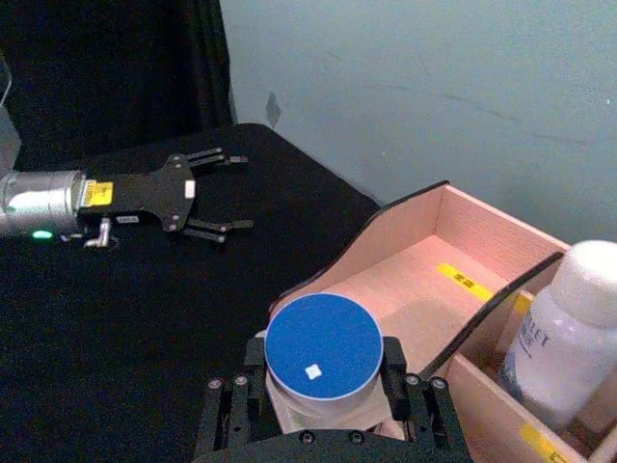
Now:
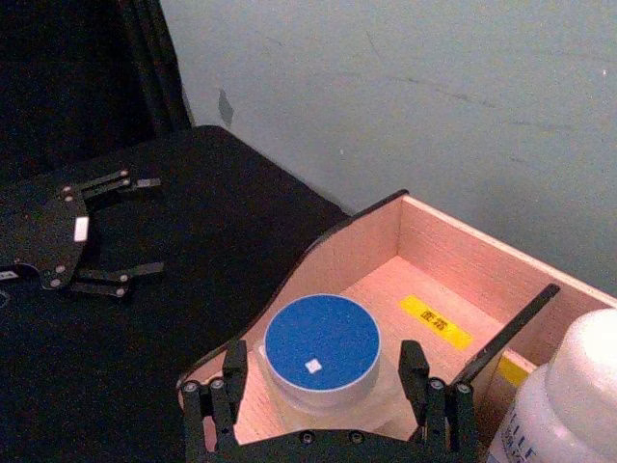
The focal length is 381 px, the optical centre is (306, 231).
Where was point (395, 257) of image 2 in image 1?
[432, 235]
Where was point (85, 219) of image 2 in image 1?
[192, 182]
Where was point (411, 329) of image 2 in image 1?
[446, 285]
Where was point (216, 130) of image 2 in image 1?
[261, 128]
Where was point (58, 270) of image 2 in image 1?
[174, 218]
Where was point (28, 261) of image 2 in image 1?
[151, 209]
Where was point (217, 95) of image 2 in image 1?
[266, 97]
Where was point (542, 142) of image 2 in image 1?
[557, 152]
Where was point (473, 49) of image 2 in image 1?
[509, 76]
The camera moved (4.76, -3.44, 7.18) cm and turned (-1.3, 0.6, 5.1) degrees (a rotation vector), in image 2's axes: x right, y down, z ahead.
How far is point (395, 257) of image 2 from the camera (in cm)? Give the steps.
In image 1: (432, 235)
Lens distortion: small
Without the rotation = (432, 235) rotated by (1.3, -0.6, -5.1) degrees = (427, 215)
Parallax in y = 215 - 257 = -42 px
Pixels from centre = 215 - 231 = -16 px
Depth = (focal length * move down - pixels from centre * move ahead) / parallax = (381 * (-3.44) - (-16) * 7.18) / (-42) = (-1310.64 - (-114.88)) / (-42) = -1195.76 / (-42) = 28.5 cm
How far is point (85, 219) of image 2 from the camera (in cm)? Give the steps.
In image 1: (192, 182)
Lens distortion: small
Without the rotation = (192, 182) rotated by (1.3, -0.6, -5.1) degrees = (183, 184)
Parallax in x = 183 - 85 = 98 px
Pixels from centre = 183 - 306 = -123 px
Depth = (focal length * move right - pixels from centre * move ahead) / parallax = (381 * 4.76 - (-123) * 7.18) / 98 = (1813.56 - (-883.14)) / 98 = 2696.7 / 98 = 27.5 cm
